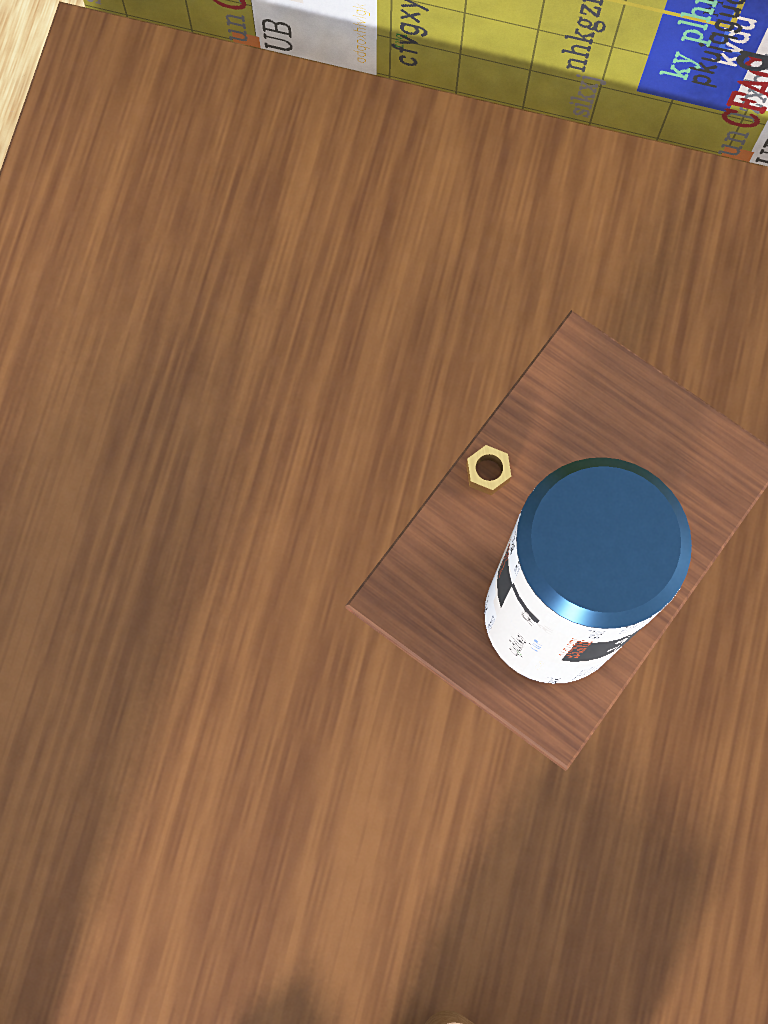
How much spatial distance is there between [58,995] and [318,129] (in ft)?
1.715

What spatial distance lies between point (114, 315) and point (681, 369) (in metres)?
0.337

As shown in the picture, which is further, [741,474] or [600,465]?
[741,474]

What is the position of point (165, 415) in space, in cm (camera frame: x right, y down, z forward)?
(-12.7, -5.6, 85.5)

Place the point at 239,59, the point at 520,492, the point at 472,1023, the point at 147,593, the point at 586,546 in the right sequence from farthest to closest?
the point at 239,59, the point at 147,593, the point at 472,1023, the point at 520,492, the point at 586,546

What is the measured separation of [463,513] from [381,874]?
0.292 meters

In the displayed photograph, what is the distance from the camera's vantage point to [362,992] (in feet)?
2.554

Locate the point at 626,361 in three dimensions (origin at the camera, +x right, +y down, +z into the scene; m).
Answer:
(0.098, -0.061, 0.595)

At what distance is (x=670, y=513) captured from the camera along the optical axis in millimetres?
441

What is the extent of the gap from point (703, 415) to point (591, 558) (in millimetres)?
174

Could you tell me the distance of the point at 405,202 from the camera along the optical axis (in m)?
0.890

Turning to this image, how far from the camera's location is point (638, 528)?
0.440 meters

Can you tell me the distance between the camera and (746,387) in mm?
863

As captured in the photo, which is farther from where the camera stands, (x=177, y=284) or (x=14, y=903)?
(x=177, y=284)

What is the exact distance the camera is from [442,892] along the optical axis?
0.791m

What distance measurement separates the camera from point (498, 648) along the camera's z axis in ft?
1.815

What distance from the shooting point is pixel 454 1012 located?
30.27 inches
